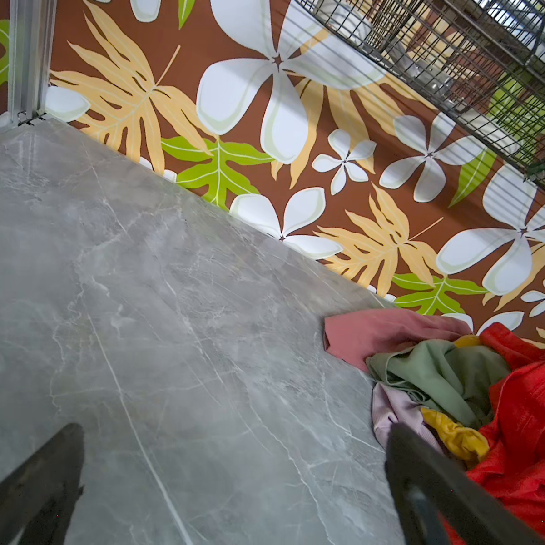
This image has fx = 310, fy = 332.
Prompt: Were the photo reflected across its vertical midline, where would the pale lilac cloth at <394, 407> end up, left or right?
Response: left

Prompt: If you were aiming the camera, would you swing it left or right to put the green cloth at <446, 375> dead centre?
Response: right

